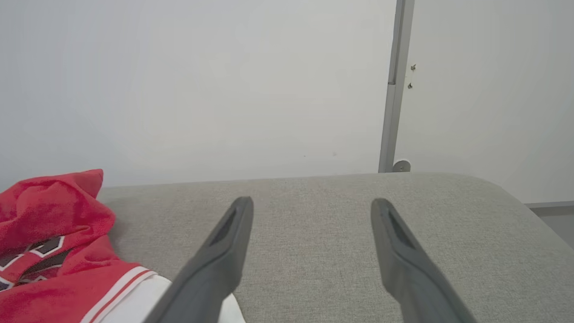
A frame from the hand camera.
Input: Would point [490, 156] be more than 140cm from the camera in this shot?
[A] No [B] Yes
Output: [A]
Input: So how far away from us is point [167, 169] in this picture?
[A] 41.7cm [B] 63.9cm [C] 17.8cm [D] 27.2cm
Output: [B]
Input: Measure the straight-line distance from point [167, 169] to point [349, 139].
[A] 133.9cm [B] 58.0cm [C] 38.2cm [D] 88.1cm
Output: [C]
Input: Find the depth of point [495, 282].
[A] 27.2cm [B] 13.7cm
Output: [A]
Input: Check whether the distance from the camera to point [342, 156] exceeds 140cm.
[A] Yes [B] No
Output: [B]
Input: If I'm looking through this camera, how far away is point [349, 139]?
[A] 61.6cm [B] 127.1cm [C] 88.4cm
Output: [A]
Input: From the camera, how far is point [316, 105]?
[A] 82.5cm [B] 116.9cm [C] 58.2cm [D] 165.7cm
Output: [C]
